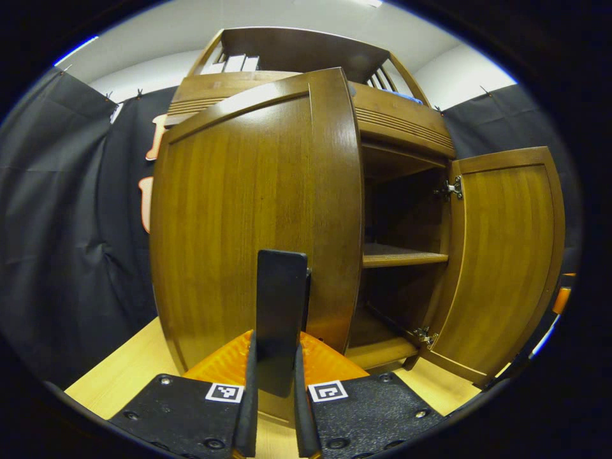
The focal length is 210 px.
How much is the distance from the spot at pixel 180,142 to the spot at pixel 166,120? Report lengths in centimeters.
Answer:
approx 8.8 centimeters
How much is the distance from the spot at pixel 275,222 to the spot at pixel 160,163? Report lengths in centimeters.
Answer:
approx 21.7 centimeters
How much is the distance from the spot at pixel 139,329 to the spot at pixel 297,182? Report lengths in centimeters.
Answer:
approx 115.6 centimeters
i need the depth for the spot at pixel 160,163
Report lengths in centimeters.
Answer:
The camera is 22.3 centimeters from the spot at pixel 160,163.
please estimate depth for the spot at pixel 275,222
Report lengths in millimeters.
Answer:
156 millimeters.
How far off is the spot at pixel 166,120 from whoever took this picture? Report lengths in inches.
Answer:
I'd say 8.7 inches.
